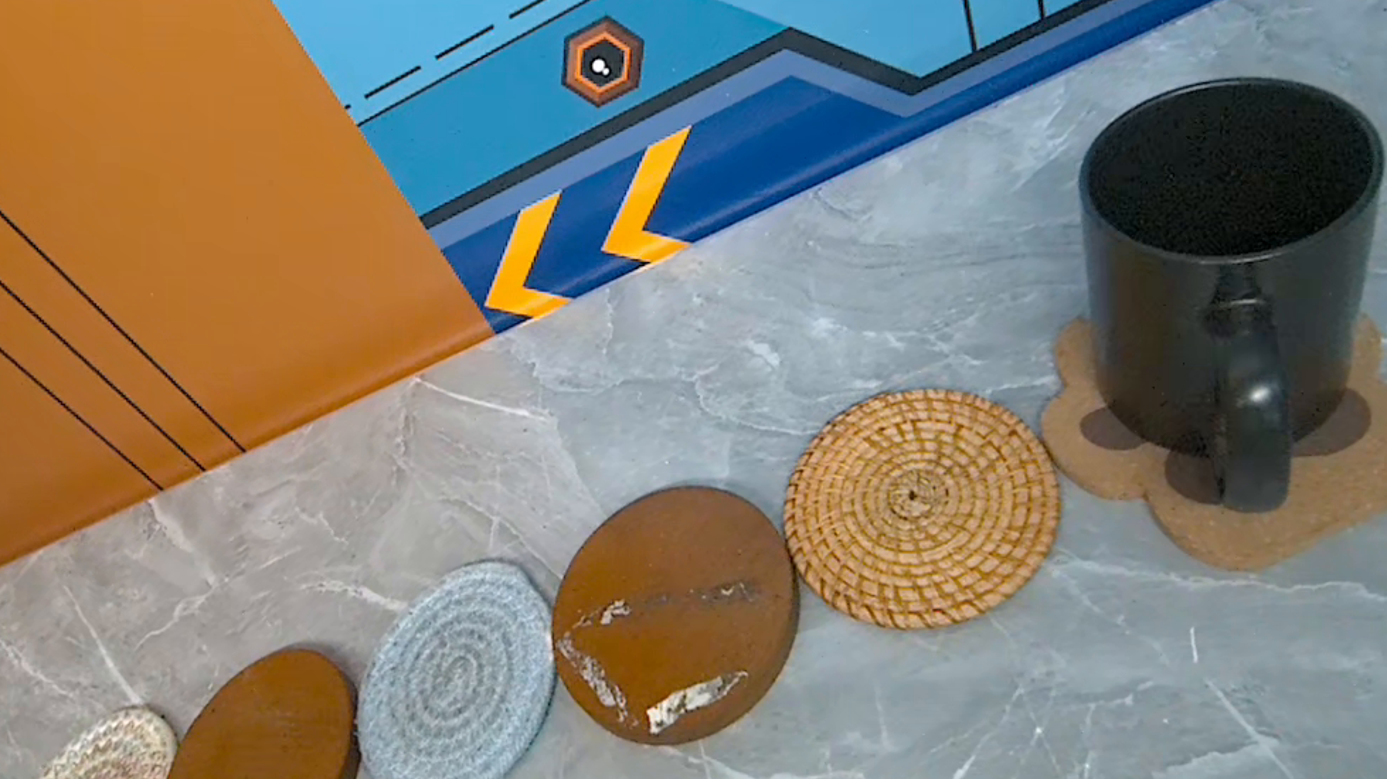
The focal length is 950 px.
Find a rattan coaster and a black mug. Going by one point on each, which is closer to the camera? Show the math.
Rattan coaster: at (923, 497), depth ≈ 39.0 cm
Black mug: at (1234, 179), depth ≈ 34.0 cm
Comparison: 34.0 < 39.0
Closer to the camera: black mug
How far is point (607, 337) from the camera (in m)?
0.547
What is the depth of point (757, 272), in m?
0.524
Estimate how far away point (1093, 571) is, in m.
0.348
